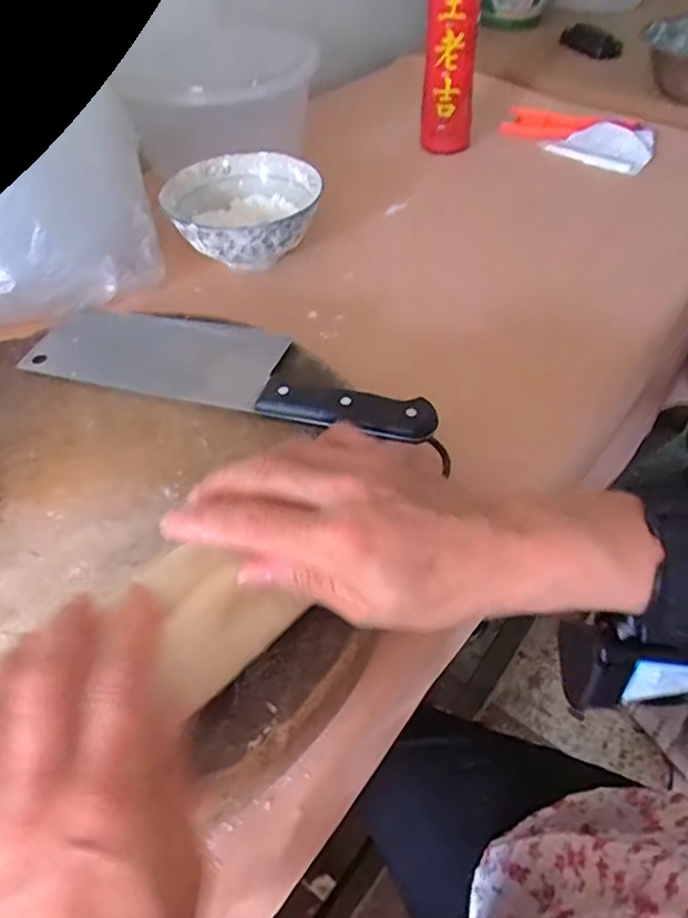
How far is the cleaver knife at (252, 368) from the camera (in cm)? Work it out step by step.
Edge pixels: (41, 339), (435, 411)
Real span parallel to the image plane ≈ 27.5 cm
Apparent span = √((435 − 41)² + (411 − 339)²) = 401 px
Focal length ≈ 620 px
Depth = focal length × real span ÷ apparent span = 620 × 27.5 ÷ 401 = 42.5 cm
